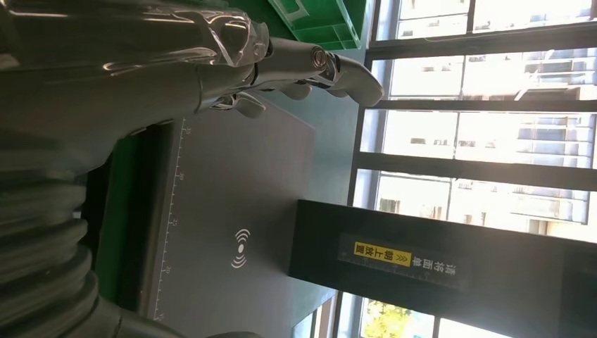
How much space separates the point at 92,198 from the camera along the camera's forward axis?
23.7 centimetres

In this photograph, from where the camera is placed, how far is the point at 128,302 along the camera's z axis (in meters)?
0.256

